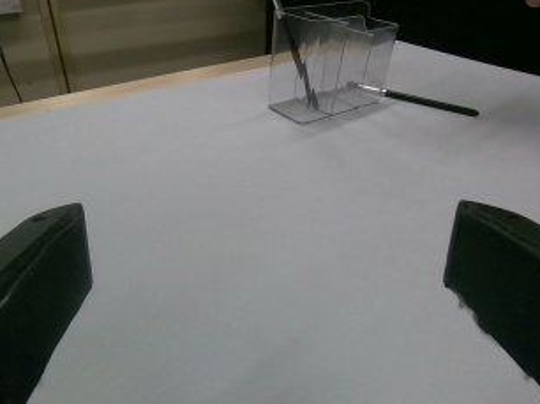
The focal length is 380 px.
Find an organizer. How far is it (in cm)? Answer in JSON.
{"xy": [334, 43], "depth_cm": 34.9}
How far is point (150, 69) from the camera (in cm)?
160.1
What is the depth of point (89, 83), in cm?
149.2
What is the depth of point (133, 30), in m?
1.481
